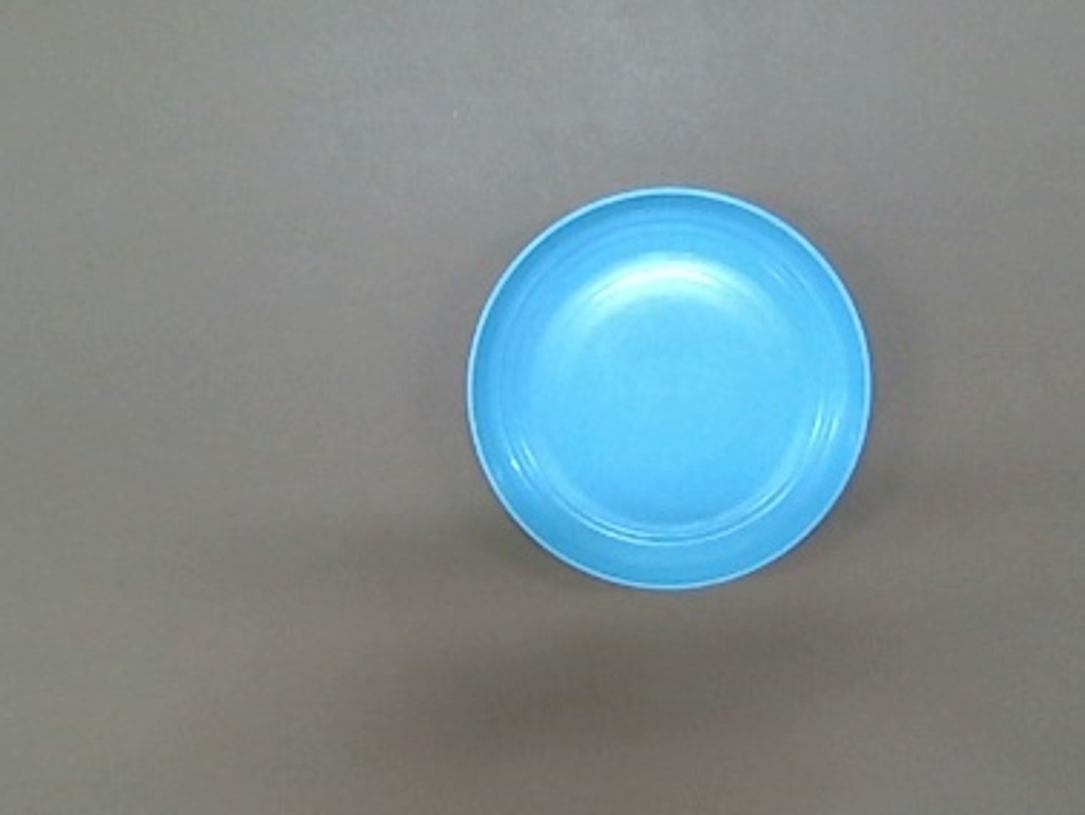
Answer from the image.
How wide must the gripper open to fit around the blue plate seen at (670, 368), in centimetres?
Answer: 19.6 cm, roughly.
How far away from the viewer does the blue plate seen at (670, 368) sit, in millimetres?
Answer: I'd estimate 561 mm.
